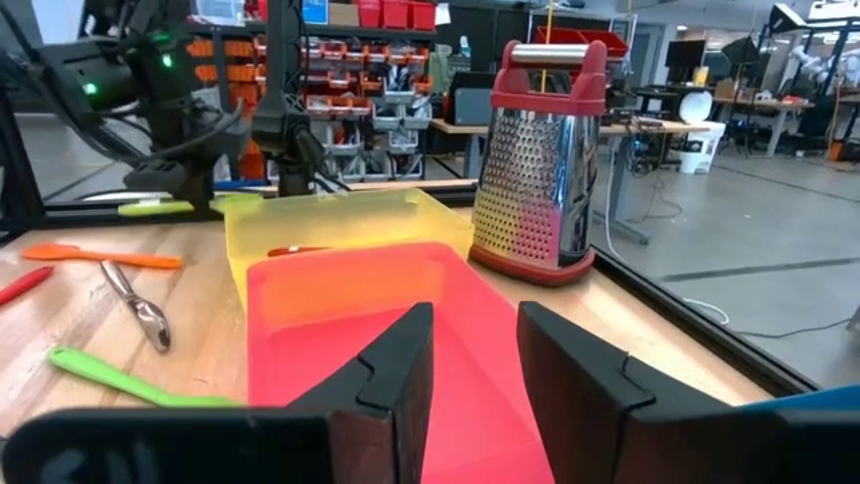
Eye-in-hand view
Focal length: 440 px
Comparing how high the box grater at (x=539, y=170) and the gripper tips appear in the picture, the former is higher.
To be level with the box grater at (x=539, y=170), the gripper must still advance 38.3 cm.
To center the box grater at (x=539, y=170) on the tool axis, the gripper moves 10.6 cm right and 3.8 cm down.
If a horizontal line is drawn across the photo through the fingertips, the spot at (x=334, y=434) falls below it.
